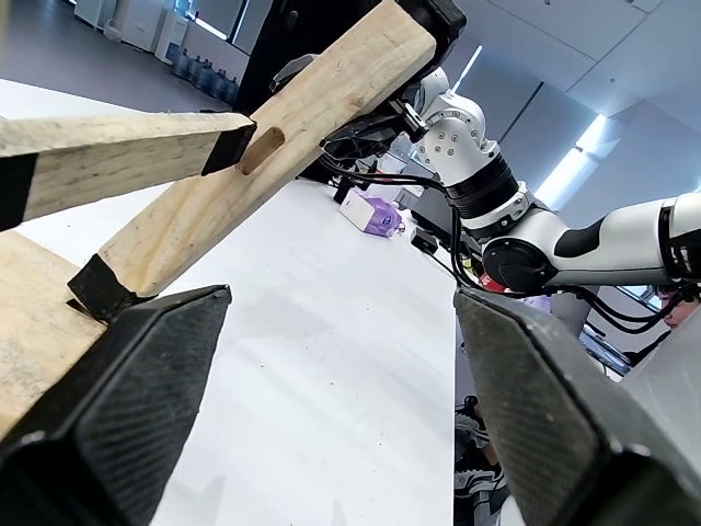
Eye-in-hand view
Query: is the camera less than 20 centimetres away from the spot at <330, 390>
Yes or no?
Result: no
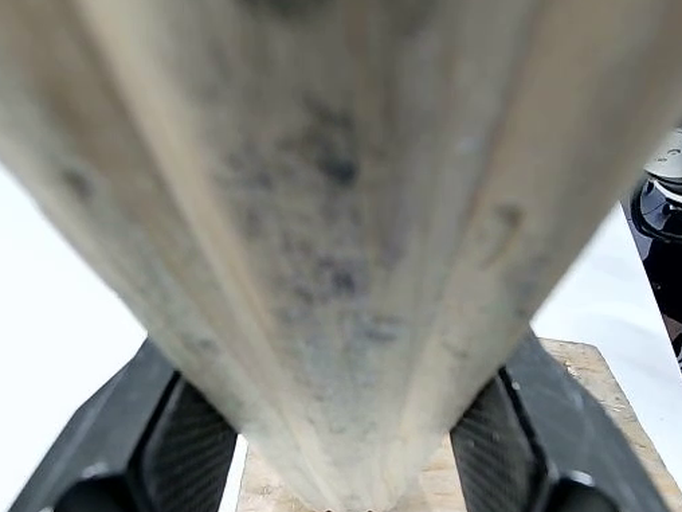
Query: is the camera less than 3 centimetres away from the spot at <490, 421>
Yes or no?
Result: no
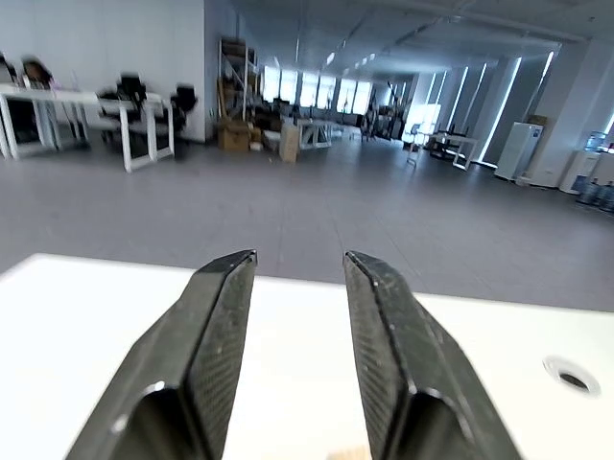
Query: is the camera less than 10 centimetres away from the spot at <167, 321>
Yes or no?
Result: yes
